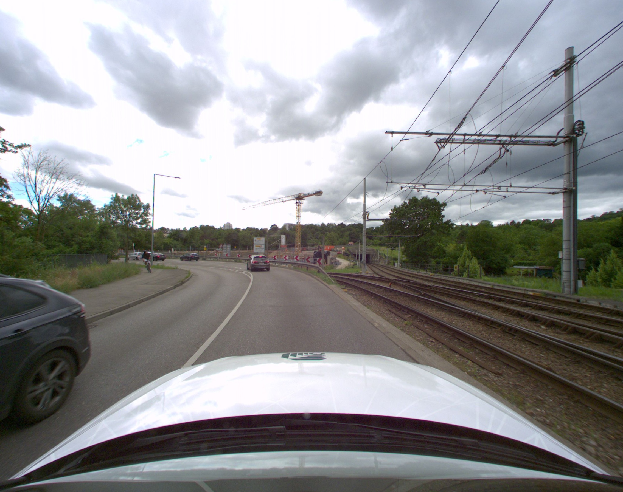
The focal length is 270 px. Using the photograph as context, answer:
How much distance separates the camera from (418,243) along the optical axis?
71.4 meters

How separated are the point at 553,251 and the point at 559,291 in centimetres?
5806

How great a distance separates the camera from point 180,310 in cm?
792

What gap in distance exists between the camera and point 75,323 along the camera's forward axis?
283 cm

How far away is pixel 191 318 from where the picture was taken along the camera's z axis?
679cm

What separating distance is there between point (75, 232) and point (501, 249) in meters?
86.6

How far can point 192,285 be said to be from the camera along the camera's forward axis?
1469cm

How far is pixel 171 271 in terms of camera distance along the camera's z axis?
24.8 meters

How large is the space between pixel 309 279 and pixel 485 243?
71.3 meters

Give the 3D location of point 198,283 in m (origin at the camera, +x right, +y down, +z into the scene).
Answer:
(-6.89, 2.26, 15.77)

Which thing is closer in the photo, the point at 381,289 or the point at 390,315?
the point at 390,315

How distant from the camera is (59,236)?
2028cm

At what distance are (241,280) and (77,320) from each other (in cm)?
1458

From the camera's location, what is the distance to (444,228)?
72.0 m

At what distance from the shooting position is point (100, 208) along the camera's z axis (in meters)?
33.2

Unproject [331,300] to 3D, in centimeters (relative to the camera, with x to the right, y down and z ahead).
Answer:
(70, 192, 938)

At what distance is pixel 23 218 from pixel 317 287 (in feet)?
76.6

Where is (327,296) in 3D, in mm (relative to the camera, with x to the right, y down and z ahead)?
(607, 1973, 10588)

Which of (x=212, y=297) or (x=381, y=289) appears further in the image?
(x=381, y=289)

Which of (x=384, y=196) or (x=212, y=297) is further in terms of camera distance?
(x=384, y=196)

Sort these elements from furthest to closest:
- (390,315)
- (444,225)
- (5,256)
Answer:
(444,225)
(5,256)
(390,315)

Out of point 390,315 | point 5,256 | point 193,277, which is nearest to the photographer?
point 390,315

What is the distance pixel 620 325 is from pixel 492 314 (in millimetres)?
2540
